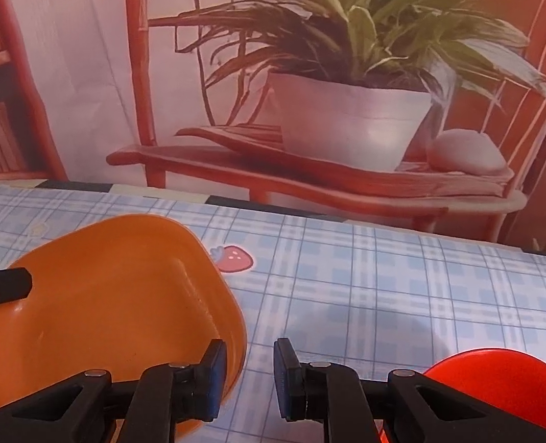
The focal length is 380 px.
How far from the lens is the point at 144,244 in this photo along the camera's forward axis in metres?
0.215

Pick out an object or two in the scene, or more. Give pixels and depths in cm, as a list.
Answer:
- red bowl (518, 391): 14.0 cm

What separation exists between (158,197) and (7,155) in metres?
0.273

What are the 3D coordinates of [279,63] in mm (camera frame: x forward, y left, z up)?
(301, -7, 132)

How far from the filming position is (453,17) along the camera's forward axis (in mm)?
243

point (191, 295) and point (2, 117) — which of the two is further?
point (2, 117)

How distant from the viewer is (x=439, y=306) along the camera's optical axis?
0.720 ft

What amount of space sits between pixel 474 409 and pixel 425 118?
0.968ft

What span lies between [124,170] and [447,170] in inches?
13.52

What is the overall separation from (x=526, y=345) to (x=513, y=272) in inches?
2.51

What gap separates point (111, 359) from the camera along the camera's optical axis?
171mm

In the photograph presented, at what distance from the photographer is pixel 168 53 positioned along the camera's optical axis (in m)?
0.306

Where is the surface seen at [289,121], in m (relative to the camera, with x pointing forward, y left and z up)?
(0.339, -0.016, 0.090)

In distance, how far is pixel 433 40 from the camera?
262mm

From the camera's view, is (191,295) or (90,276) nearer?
(191,295)

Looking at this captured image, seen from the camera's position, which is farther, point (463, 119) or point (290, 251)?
point (463, 119)

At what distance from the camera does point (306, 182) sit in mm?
376

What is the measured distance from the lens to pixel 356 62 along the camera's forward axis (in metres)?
0.286
